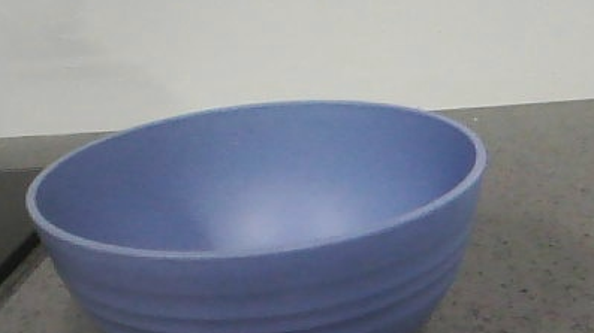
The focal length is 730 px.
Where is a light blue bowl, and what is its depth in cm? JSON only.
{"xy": [255, 235], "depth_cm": 31.9}
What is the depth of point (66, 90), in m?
0.553
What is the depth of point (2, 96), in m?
0.554
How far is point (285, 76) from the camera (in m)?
0.558
